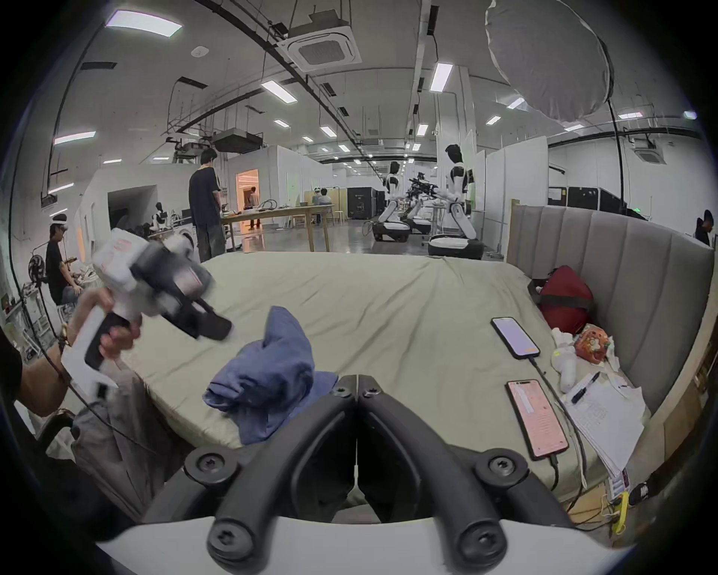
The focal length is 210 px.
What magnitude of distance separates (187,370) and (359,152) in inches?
363.33

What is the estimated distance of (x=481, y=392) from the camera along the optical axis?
11.91 inches

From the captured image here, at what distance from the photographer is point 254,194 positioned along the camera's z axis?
6.638 meters

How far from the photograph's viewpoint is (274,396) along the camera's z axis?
25.9 cm

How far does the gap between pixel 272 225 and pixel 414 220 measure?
16.471 ft

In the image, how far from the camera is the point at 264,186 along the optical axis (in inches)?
255.79

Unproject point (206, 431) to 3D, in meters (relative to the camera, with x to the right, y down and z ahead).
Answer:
(-0.233, 0.221, 0.219)

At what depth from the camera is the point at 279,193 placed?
6.533m

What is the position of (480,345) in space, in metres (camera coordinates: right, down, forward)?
(0.276, 0.132, 0.420)

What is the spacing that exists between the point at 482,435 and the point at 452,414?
0.196 ft

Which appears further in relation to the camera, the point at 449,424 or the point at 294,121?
the point at 294,121

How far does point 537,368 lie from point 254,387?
524mm

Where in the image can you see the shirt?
[269, 370]

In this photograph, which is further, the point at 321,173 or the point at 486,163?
the point at 321,173

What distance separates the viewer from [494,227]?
3.058 m

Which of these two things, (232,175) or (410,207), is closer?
(410,207)

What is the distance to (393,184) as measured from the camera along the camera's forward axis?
11.596 ft

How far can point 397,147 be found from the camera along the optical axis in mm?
7510
